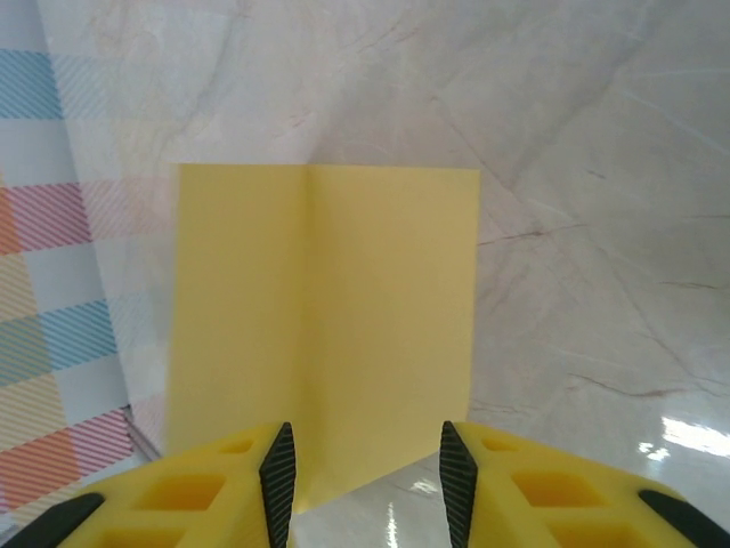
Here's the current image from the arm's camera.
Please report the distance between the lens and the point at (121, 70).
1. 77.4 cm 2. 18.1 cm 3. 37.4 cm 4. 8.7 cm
3

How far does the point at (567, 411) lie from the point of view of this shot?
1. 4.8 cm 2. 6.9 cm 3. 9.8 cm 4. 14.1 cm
4

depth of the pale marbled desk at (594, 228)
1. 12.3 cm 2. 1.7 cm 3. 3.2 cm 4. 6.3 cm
1

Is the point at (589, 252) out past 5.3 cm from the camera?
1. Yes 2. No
1

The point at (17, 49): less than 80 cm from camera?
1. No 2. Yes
2

